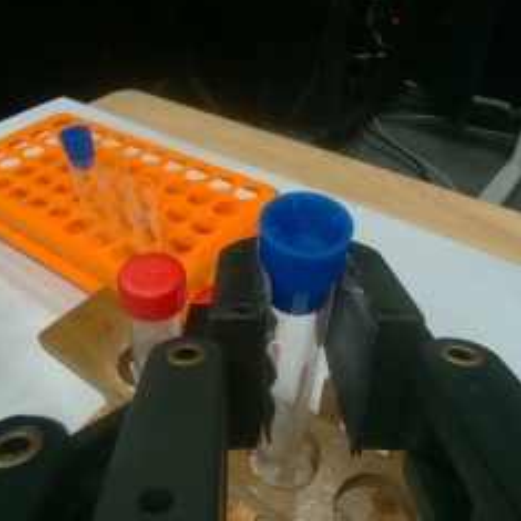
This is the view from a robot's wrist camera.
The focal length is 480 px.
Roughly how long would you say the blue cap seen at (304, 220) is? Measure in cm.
Around 1.9 cm, longest side.

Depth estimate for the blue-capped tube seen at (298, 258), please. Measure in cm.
Looks like 6.8 cm.

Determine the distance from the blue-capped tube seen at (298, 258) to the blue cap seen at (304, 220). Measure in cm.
Just about 1.0 cm.

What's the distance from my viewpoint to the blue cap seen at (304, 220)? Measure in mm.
I'd estimate 75 mm.

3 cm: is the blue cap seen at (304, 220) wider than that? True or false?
False

